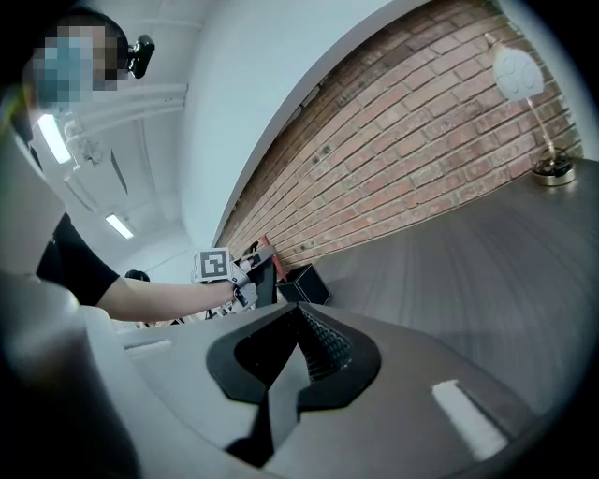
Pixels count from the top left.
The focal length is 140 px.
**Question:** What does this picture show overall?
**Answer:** A fisheye view from a gripper over a dark tabletop, with a masked person reaching toward a small black container near a wall.

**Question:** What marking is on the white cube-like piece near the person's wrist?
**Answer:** A black-and-white square fiducial code

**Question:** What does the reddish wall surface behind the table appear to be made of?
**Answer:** It appears to be made of brick.

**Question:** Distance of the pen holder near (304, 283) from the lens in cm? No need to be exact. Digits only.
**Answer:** 35

